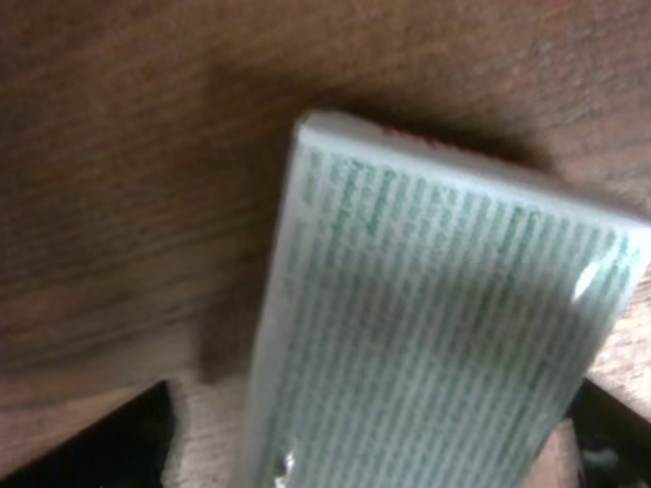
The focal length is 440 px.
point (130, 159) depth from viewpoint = 9.3 cm
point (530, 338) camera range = 5.9 cm
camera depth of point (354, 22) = 8.0 cm
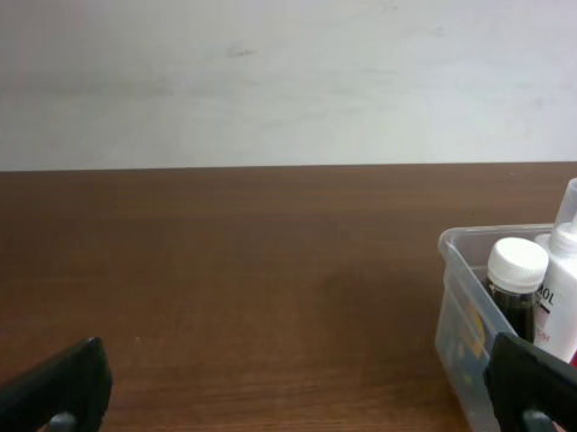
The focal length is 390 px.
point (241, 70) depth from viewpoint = 55.9 cm
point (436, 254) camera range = 41.3 cm
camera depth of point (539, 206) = 50.0 cm
